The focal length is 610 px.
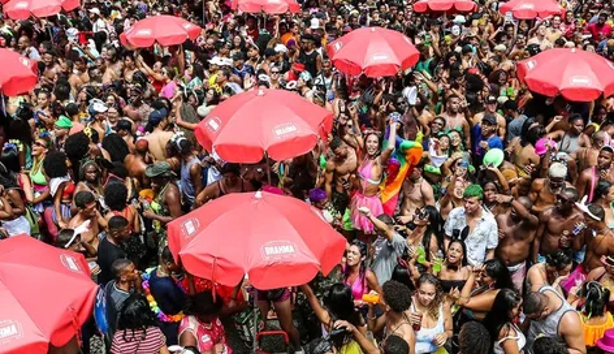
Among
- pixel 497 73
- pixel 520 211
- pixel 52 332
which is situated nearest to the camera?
pixel 52 332

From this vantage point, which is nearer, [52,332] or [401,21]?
[52,332]

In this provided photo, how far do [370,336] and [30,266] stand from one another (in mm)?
2503

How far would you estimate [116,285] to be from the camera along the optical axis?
4.71 metres

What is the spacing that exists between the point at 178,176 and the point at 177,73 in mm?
4224

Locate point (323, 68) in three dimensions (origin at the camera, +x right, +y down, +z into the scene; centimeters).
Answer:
(28, -190, 1062)

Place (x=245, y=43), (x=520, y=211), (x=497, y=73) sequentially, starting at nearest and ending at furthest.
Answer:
(x=520, y=211) → (x=497, y=73) → (x=245, y=43)

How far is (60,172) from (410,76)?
218 inches

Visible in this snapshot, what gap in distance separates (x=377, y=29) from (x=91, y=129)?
4.22 meters

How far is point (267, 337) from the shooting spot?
5169 mm

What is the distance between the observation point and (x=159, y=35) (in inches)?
393

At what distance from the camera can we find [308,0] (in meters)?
16.4

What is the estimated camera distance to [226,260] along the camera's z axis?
4173mm

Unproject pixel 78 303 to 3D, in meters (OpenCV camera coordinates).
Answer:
(-1.52, 0.84, 4.08)

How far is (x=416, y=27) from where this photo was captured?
12.8 meters

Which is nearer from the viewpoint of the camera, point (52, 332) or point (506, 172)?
point (52, 332)

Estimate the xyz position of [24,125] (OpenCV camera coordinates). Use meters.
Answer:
(-3.72, -0.68, 7.97)

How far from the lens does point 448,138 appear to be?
693 centimetres

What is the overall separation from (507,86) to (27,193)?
7.51 m

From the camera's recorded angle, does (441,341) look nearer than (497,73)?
Yes

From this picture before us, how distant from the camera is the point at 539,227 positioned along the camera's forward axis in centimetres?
576

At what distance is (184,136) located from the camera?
24.0 feet

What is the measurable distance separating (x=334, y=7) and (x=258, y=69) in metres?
6.61
